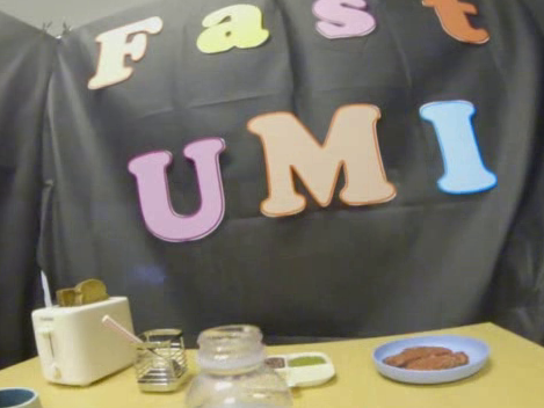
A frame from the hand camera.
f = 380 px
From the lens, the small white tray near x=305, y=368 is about 56 centimetres away.
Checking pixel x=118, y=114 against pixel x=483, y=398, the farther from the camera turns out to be pixel x=118, y=114.
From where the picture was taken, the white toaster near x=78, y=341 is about 57 centimetres away.
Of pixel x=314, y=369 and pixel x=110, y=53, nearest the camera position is pixel x=314, y=369.
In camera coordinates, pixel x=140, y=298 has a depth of 103 centimetres.
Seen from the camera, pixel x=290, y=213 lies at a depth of 95 centimetres.
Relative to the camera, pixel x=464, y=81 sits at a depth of 92 centimetres.
